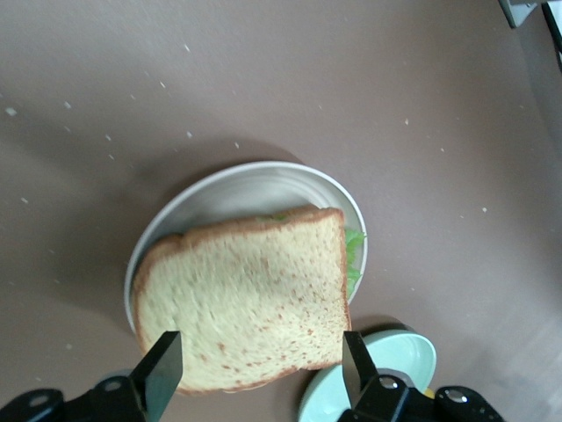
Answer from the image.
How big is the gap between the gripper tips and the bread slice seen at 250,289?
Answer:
3.0 inches
